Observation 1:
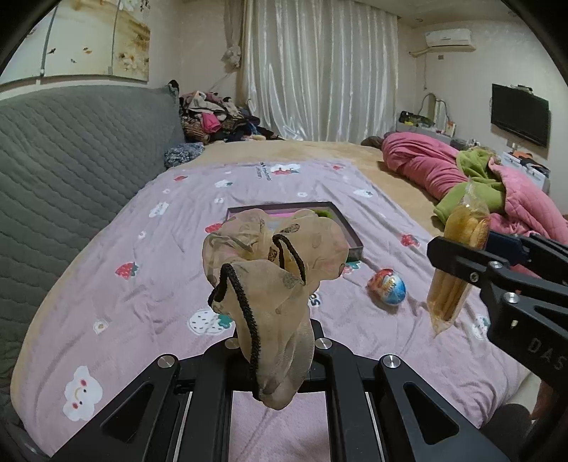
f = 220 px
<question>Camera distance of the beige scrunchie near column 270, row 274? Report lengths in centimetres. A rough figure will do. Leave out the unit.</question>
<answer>7</answer>
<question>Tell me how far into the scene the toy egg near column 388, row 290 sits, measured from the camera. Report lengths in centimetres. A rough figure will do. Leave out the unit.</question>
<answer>33</answer>
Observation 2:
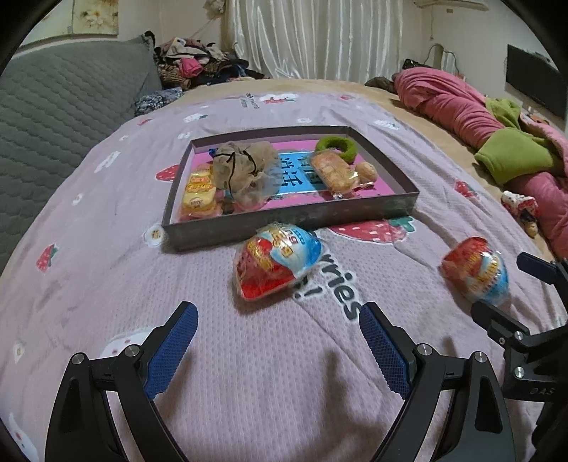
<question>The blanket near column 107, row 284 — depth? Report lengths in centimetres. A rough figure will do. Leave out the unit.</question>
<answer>17</answer>
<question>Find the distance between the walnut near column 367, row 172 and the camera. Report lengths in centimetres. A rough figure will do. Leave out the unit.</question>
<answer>27</answer>
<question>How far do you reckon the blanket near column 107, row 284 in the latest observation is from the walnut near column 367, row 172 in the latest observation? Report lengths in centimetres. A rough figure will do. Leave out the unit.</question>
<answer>34</answer>
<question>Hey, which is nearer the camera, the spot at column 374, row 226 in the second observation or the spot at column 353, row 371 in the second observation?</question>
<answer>spot at column 353, row 371 in the second observation</answer>
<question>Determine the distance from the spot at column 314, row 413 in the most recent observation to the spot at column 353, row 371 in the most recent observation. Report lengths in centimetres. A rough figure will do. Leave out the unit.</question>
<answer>4</answer>
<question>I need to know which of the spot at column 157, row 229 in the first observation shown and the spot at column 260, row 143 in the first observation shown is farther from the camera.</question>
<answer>spot at column 260, row 143 in the first observation shown</answer>
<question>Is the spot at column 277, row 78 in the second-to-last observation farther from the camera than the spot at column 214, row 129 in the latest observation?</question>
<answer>Yes.</answer>
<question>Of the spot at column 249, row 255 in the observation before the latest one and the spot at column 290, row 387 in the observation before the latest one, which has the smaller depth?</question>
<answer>spot at column 290, row 387 in the observation before the latest one</answer>
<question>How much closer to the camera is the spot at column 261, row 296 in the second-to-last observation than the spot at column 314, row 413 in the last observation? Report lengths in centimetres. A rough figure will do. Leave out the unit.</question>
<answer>4</answer>
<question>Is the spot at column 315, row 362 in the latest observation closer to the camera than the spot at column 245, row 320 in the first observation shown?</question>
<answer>No.</answer>
